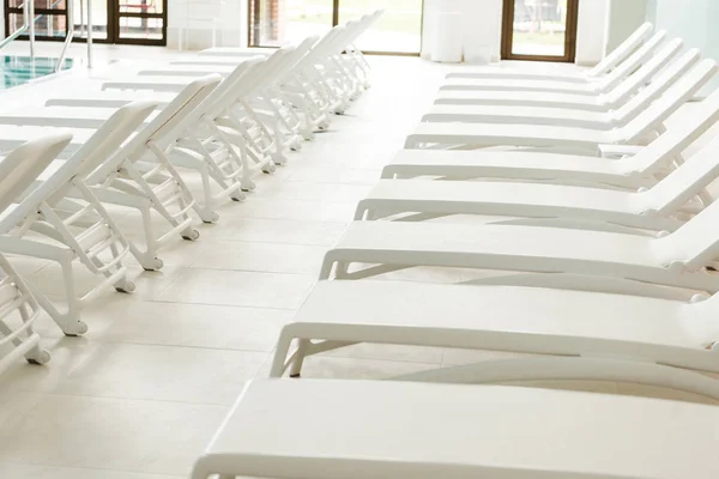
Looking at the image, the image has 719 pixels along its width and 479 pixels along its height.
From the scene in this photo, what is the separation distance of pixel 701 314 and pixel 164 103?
3889 millimetres

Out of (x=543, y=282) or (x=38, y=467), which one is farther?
(x=543, y=282)

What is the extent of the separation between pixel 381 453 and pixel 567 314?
943 millimetres

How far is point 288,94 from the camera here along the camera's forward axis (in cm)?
802

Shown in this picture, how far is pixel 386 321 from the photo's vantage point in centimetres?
254

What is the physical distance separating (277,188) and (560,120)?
162 centimetres

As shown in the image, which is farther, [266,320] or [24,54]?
[24,54]

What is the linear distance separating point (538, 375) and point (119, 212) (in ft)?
11.4

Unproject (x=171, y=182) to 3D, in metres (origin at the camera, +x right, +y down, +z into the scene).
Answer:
(-0.84, -0.26, 5.02)

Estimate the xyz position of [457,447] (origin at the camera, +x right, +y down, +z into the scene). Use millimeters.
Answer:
(163, 346, 1858)

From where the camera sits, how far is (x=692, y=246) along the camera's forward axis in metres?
3.17

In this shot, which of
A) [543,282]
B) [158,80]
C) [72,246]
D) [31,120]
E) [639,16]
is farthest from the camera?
[639,16]

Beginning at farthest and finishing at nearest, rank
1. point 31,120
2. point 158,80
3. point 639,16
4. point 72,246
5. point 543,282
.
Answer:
point 639,16 > point 158,80 > point 31,120 > point 72,246 > point 543,282

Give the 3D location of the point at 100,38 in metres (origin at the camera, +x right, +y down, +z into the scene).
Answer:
(-3.62, -2.80, 15.55)

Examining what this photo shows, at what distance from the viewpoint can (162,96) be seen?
20.9 feet

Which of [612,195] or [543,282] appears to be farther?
[612,195]

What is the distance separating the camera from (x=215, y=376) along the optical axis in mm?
3330

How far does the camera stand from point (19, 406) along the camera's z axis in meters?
3.06

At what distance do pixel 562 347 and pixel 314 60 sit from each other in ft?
20.3

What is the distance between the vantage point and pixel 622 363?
2408 millimetres

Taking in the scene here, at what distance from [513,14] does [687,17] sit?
5.73m

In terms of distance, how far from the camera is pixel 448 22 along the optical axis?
14.6m

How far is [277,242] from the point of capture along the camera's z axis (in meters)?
5.05
